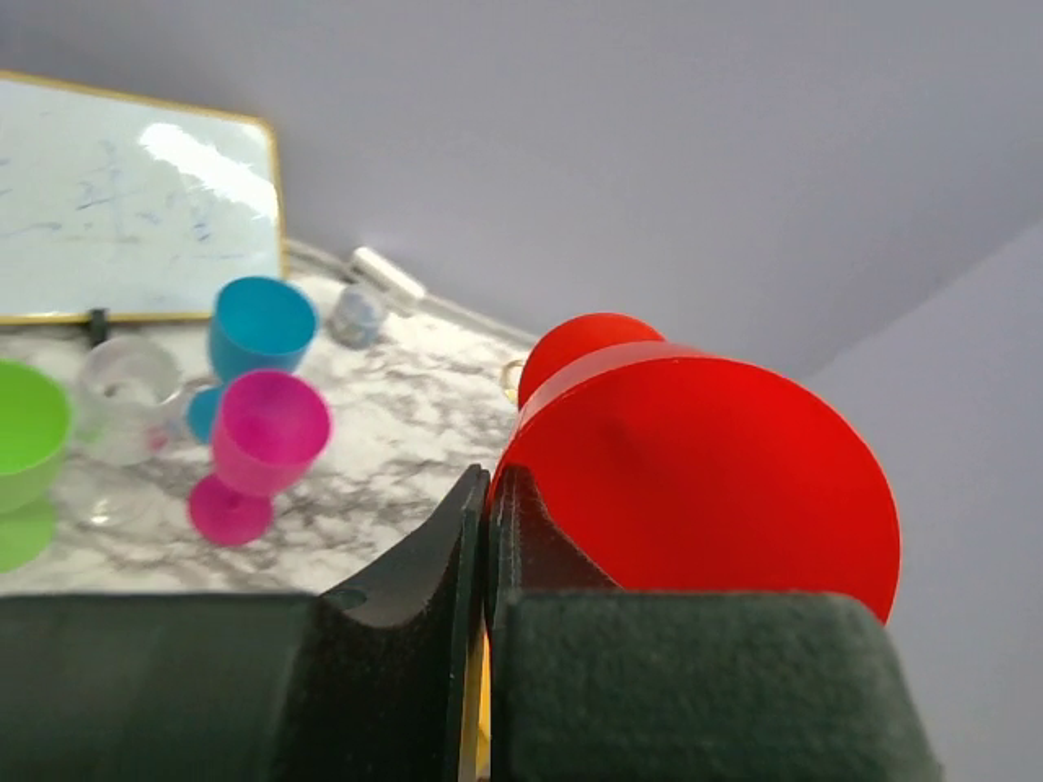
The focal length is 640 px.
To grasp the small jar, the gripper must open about 55 millimetres.
